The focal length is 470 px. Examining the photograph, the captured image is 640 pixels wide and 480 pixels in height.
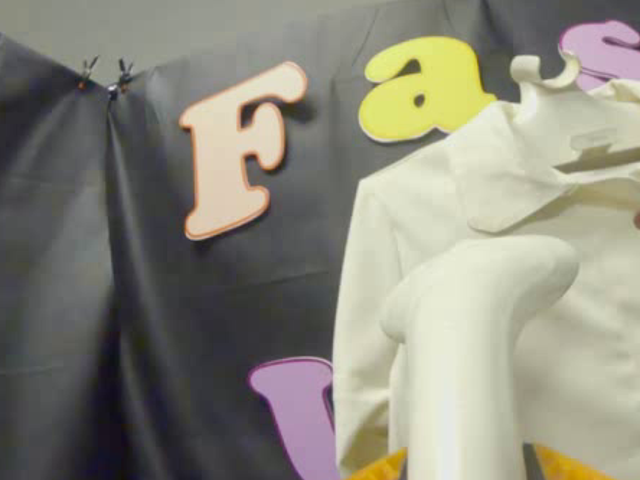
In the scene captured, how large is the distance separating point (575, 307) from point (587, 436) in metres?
0.097

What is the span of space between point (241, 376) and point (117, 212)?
0.406 meters

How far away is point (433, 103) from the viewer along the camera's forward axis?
743 mm

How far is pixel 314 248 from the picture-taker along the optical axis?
0.695 m

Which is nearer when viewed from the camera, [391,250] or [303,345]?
[391,250]

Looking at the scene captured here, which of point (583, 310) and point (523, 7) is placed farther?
point (523, 7)

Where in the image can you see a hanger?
[575, 120]

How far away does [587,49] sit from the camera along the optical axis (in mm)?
713

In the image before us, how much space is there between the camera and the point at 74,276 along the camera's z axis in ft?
2.322

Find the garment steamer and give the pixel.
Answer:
[467, 387]

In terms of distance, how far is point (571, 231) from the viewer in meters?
0.288

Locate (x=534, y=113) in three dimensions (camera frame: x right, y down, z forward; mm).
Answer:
(173, -125, 354)

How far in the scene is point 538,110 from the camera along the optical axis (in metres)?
0.355

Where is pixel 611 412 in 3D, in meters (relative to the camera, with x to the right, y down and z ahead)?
(0.170, 0.125, 0.229)

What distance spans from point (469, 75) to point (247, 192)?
43.9 cm

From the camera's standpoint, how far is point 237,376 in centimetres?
68.6

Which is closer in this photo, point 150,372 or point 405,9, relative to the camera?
point 150,372

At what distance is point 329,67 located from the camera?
85.0 centimetres

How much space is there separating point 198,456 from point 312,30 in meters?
0.927
